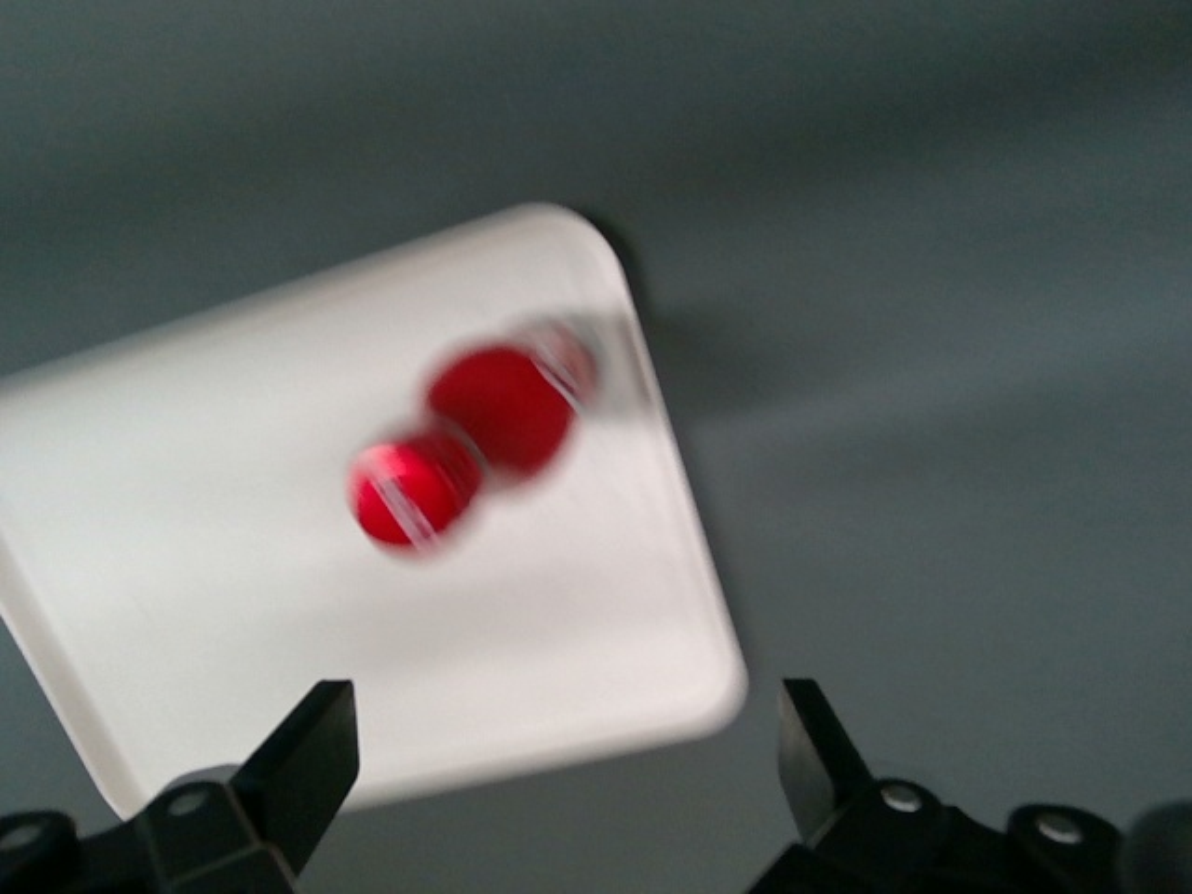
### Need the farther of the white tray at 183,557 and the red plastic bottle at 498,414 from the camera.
the white tray

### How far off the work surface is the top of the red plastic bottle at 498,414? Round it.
0.15 m

